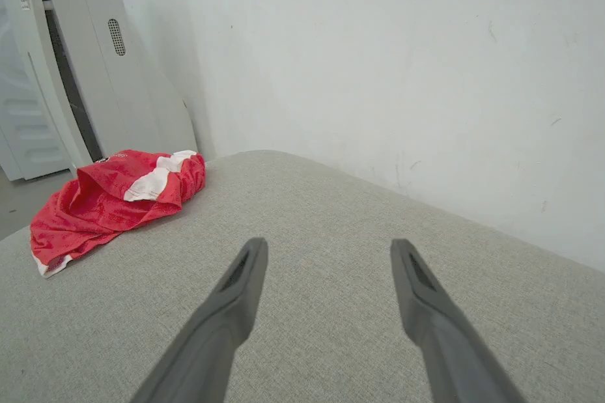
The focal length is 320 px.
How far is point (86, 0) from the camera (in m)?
0.730
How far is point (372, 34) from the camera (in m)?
0.570
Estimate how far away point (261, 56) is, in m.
0.785
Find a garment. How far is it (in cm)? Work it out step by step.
Location: (134, 187)
Edge pixels: (31, 239), (199, 154)
Apparent size = √((199 − 31)² + (239 − 154)²) = 188 px
Physical size ≈ 24.5 cm
Distance = focal length × physical size / apparent size = 320 × 24.5 / 188 = 41.7 cm
